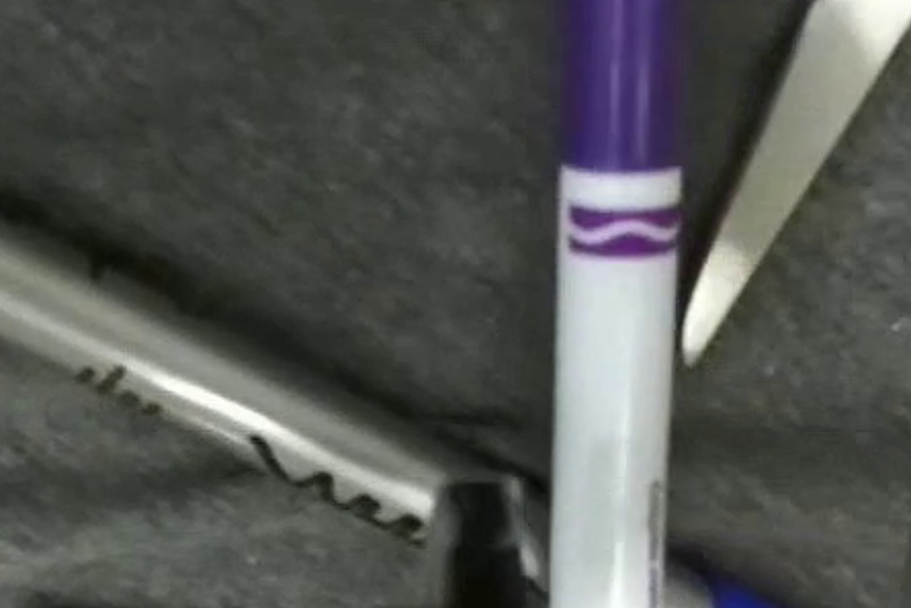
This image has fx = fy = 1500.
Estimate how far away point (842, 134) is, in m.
0.196
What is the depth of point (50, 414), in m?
0.197
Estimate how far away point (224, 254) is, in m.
0.190
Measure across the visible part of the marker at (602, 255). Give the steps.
True size ≈ 1.4 cm
Endpoints: (556, 254), (675, 258)
Size in pixels = √((675 - 556)² + (258 - 254)²) = 119 px
